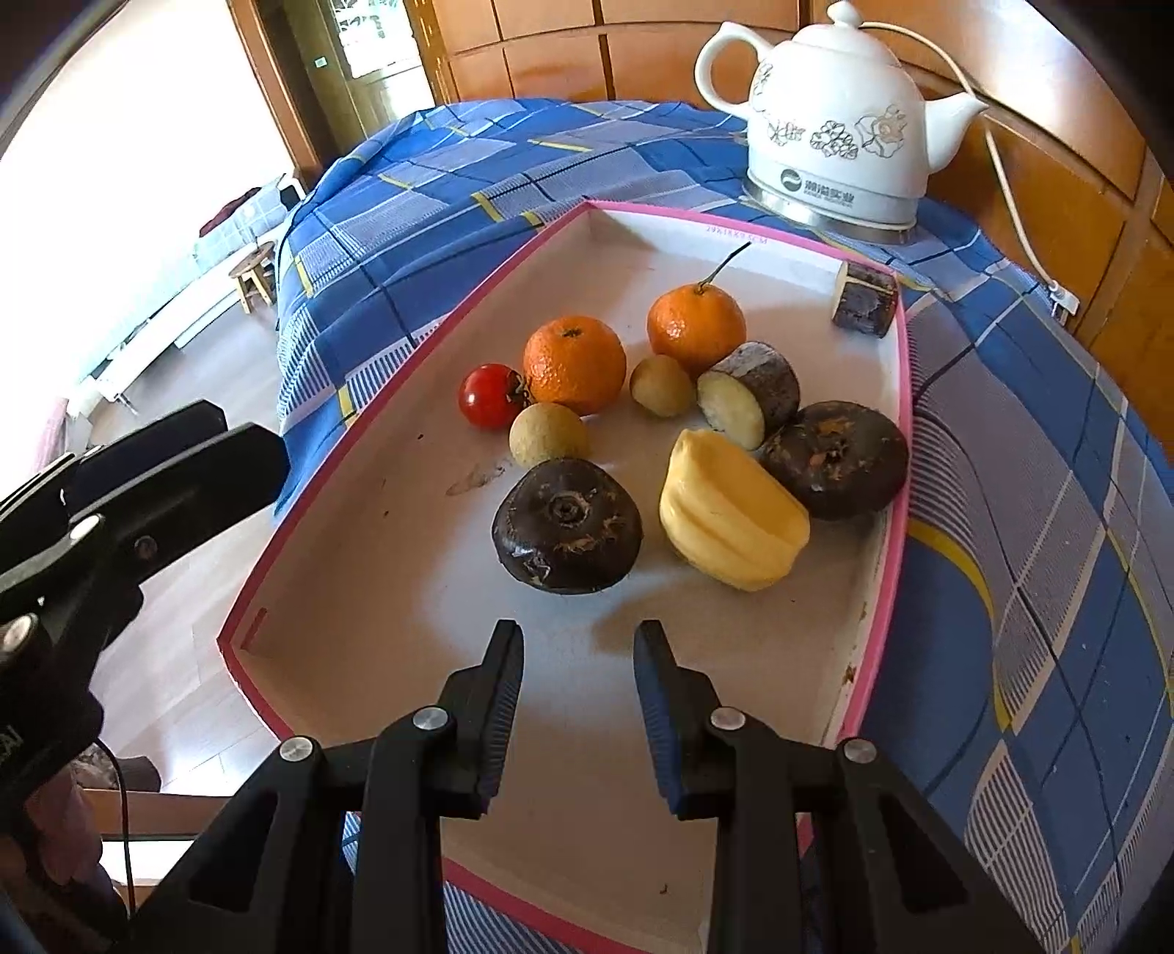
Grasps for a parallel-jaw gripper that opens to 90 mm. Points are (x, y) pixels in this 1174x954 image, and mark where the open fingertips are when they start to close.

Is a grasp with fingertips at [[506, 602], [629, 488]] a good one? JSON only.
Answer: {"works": true}

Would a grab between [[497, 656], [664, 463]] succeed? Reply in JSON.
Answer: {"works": false, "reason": "blocked"}

